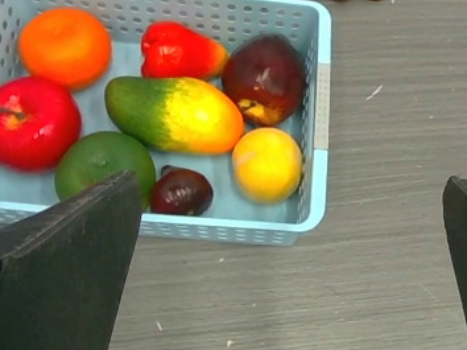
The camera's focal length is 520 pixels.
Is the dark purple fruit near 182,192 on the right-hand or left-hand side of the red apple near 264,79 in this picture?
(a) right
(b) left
b

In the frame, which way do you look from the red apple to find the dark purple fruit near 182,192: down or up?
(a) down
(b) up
a

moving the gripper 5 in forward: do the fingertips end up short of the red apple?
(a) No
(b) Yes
b

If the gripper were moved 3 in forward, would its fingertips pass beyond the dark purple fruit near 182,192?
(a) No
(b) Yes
a

